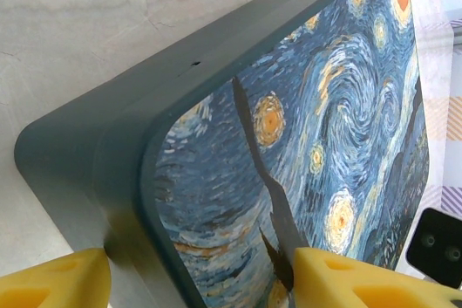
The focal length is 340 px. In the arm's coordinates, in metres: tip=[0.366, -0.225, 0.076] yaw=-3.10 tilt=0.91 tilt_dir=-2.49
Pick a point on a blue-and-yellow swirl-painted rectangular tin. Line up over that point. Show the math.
Blue-and-yellow swirl-painted rectangular tin: at (315, 127)
Where the gripper would land: (200, 267)
Error right in the picture ≈ 0.030 m
Error up in the picture ≈ 0.038 m
Picture right, in the arm's axes = (cos(yaw), sin(yaw)) = (cos(-3.10), sin(-3.10)) = (-0.999, -0.042)
Picture up, in the arm's axes = (-sin(yaw), cos(yaw)) = (0.042, -0.999)
Move = error right × picture right + error up × picture up = 0.030 × (-0.999, -0.042) + 0.038 × (0.042, -0.999) = (-0.028, -0.039) m
New position = tip + move = (0.366, -0.225) + (-0.028, -0.039) = (0.338, -0.264) m
Length of the move = √((-0.028)² + (-0.039)²) = 0.048 m
Lined up already (within 0.02 m)? 0.048 ≥ 0.02, so no
